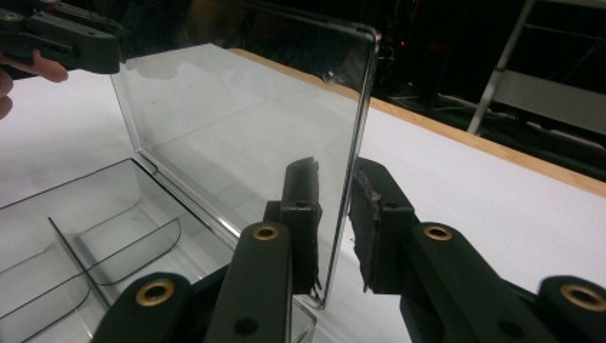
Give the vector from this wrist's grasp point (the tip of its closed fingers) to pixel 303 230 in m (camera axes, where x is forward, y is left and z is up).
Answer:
(-0.040, 0.009, -0.007)

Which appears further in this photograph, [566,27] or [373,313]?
[566,27]

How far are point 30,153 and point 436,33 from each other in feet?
6.358

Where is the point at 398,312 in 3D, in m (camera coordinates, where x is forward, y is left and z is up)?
(0.196, -0.061, -0.090)

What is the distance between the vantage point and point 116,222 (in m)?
0.238

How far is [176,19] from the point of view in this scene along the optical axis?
141mm

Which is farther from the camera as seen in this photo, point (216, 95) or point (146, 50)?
point (146, 50)

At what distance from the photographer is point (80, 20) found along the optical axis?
0.591ft

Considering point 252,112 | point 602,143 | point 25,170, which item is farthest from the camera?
point 602,143

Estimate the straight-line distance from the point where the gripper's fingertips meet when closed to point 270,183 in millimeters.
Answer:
26

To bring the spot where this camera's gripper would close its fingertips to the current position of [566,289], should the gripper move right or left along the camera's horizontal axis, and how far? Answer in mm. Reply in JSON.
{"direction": "right", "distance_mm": 40}

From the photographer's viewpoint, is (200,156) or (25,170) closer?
(200,156)

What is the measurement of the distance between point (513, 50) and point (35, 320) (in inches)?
67.55

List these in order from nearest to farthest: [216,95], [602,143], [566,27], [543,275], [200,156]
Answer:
[216,95]
[200,156]
[543,275]
[566,27]
[602,143]

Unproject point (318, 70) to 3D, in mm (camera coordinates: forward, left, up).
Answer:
(80, -4, 26)

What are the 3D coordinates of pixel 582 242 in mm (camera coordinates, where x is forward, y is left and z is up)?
(257, -234, -59)

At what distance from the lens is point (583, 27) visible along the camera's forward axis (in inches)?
54.91

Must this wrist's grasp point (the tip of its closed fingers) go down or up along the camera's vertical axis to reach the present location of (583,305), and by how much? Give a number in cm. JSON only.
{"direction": "down", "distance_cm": 1.7}

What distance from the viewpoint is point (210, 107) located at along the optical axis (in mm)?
142

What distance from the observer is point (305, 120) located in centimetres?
9.0

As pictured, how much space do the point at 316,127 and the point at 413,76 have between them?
2068mm

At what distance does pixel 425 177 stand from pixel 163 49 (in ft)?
0.846

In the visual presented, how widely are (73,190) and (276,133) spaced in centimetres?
17.9

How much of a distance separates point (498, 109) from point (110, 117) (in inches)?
82.72

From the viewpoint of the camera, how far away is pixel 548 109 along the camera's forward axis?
4.560 feet

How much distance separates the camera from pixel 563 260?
0.239 meters

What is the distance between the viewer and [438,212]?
275mm
